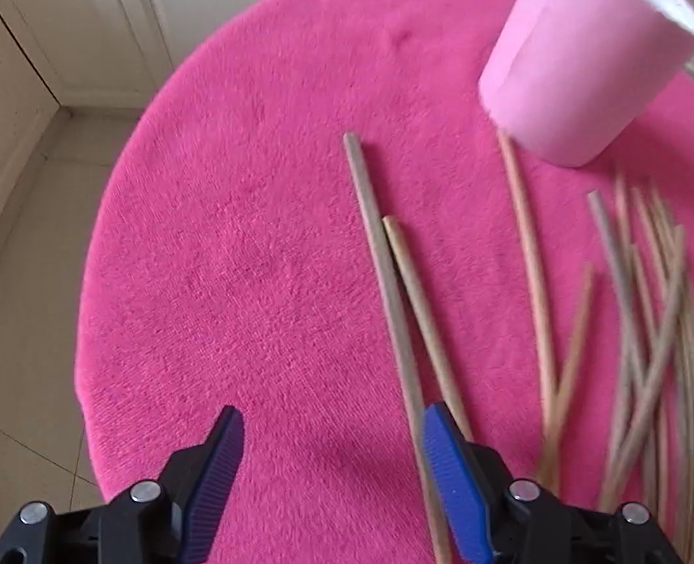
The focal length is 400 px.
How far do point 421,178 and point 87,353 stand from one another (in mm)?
158

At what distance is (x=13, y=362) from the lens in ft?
2.509

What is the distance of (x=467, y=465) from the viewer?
0.085 m

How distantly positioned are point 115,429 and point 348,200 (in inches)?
5.13

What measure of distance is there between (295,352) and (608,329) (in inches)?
5.53

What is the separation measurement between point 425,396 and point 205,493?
8.7 centimetres

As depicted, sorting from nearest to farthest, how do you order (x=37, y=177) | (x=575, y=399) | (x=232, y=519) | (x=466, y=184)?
(x=232, y=519) → (x=575, y=399) → (x=466, y=184) → (x=37, y=177)

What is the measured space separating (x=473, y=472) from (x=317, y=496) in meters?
0.067

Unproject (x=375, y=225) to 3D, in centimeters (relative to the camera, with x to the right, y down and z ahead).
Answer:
(1.1, -2.2, 15.4)

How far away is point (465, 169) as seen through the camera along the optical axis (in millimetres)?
172

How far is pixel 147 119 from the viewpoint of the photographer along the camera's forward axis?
170 mm

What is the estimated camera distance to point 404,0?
0.695 ft

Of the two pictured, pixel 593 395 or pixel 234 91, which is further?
pixel 234 91

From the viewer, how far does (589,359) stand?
150 mm

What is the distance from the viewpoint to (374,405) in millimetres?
138

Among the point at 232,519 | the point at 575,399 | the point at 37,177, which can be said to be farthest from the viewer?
the point at 37,177

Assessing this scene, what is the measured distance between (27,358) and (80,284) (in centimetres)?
25.6

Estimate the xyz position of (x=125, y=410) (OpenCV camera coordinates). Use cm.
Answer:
(-8.4, 4.7, 12.9)

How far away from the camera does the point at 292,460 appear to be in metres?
0.130

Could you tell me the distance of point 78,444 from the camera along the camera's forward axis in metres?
0.732

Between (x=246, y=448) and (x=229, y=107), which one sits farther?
(x=229, y=107)

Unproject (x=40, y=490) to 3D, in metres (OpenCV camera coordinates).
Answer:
(-0.780, 0.516, 0.685)

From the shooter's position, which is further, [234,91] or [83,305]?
[234,91]
